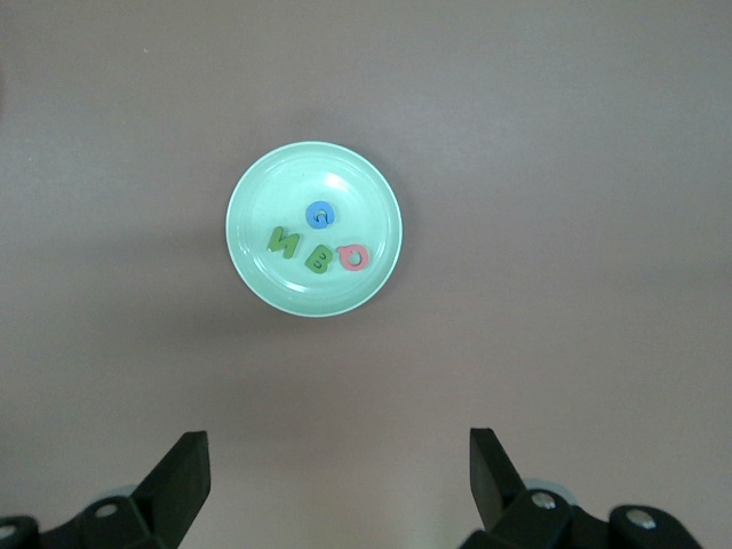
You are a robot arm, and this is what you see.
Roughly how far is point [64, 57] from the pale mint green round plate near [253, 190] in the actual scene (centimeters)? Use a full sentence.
The Euclidean distance from point [64, 57] to the pale mint green round plate near [253, 190] measures 24.7 centimeters.

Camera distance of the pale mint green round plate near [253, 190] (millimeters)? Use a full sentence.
The depth of the pale mint green round plate near [253, 190] is 502 millimeters.

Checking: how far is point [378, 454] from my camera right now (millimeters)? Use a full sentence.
The z-distance from the camera to point [378, 454] is 588 millimeters.

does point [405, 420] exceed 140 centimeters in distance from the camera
no

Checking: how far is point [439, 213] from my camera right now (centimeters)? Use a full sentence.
Along the camera's viewing axis, point [439, 213] is 52.0 centimeters out.

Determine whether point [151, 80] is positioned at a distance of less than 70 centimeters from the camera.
yes

